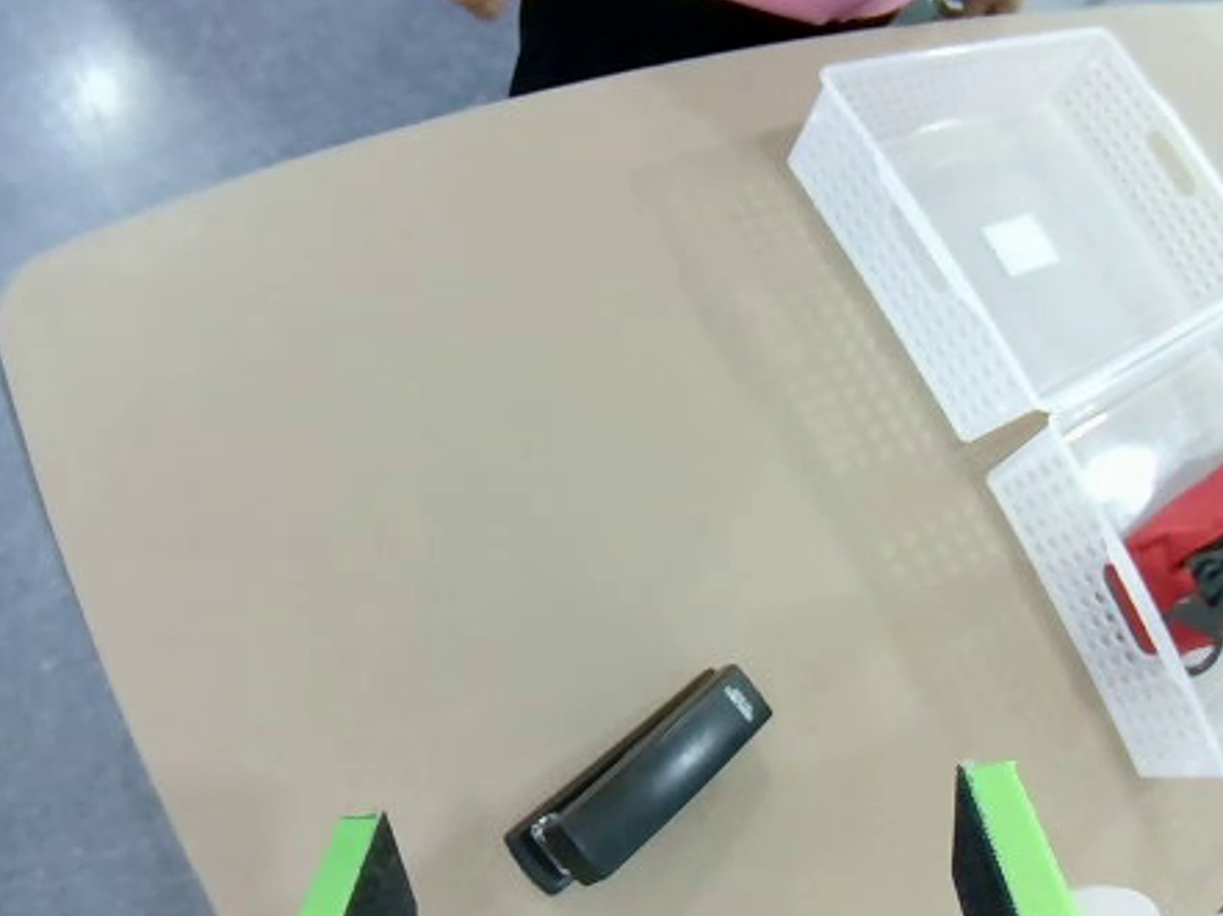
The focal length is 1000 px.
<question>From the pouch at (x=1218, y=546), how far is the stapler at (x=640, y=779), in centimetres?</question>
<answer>32.4 centimetres or so.</answer>
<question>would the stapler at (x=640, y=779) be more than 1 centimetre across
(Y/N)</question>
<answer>Y</answer>
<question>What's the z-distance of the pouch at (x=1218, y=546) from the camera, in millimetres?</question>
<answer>It's about 450 millimetres away.</answer>
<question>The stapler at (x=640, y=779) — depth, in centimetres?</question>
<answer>Approximately 37.8 centimetres.</answer>
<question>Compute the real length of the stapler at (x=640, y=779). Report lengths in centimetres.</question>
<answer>12.2 centimetres or so.</answer>
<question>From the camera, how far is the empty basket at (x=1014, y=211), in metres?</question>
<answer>Close to 0.595 metres.</answer>
